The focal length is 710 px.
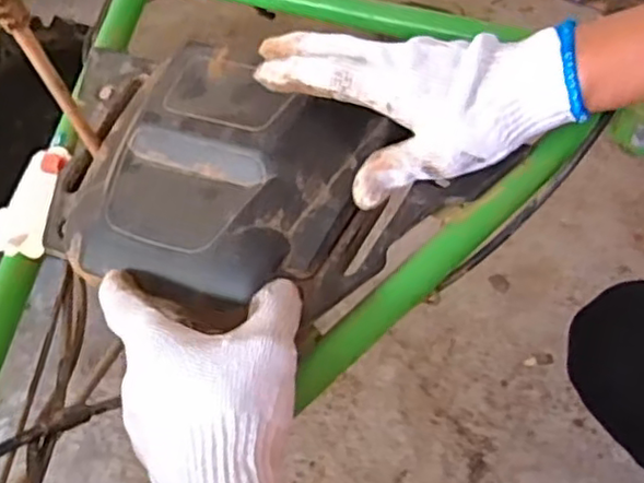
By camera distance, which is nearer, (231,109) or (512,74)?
(512,74)

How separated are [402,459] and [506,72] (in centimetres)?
55.1

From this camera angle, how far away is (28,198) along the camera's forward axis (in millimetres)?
537

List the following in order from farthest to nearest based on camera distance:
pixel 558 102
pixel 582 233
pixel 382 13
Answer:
pixel 582 233, pixel 382 13, pixel 558 102

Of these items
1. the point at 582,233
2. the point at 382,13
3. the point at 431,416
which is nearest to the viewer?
the point at 382,13

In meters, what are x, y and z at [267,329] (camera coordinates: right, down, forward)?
(-0.028, 0.046, 0.373)

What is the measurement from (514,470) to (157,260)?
0.55 m

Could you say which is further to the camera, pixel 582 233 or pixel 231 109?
pixel 582 233

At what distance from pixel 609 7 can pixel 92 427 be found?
1235 mm

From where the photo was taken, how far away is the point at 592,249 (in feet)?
3.27

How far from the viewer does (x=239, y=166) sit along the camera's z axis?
447mm

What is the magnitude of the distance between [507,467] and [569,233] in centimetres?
37.9

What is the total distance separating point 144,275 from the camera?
0.45 m

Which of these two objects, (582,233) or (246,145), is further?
(582,233)

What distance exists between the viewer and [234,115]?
0.46 metres

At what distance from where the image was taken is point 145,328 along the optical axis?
0.38 metres

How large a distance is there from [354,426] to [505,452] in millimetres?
185

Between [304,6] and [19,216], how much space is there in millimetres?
278

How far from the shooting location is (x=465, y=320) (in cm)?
95.7

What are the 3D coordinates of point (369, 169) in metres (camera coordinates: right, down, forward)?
(0.029, -0.044, 0.435)

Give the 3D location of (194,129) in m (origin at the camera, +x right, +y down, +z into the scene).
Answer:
(-0.082, -0.072, 0.466)

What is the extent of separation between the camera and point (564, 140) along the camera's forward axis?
1.442 feet

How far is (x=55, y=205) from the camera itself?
0.53 metres
